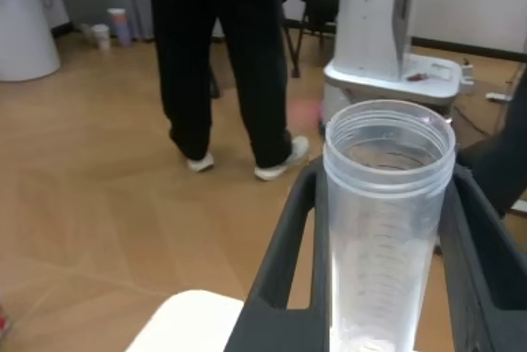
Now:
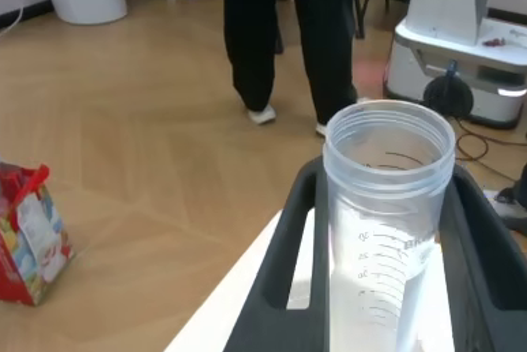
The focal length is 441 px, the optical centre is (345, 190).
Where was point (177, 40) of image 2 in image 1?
[113, 91]
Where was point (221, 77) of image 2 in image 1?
[158, 127]
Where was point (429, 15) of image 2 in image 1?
[355, 55]
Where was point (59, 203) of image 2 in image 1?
out of view
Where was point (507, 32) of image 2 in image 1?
[429, 65]
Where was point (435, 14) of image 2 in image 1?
[359, 54]
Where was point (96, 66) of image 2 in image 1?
[28, 124]
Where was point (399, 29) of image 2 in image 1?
[328, 70]
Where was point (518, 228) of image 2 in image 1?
hidden
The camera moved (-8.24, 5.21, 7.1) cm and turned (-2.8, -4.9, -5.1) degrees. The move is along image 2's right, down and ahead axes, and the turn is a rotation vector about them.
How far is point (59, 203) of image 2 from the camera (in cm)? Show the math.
Match in image 1: out of view, so can't triangulate
Estimated depth: about 127.7 cm
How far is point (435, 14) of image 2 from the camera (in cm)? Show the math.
Match in image 1: (359, 54)
Lens distortion: small
Without the rotation = (359, 54) rotated by (2.8, 4.9, 5.1) degrees = (411, 32)
Shift in x = 411 - 435 = -24 px
Pixels from centre = 411 - 345 = 66 px
Depth = (focal length * move right - pixels from centre * move ahead) / shift = (441 * (-8.24) - 66 * 7.1) / (-24) = (-3633.84 - 468.6) / (-24) = -4102.44 / (-24) = 170.9 cm
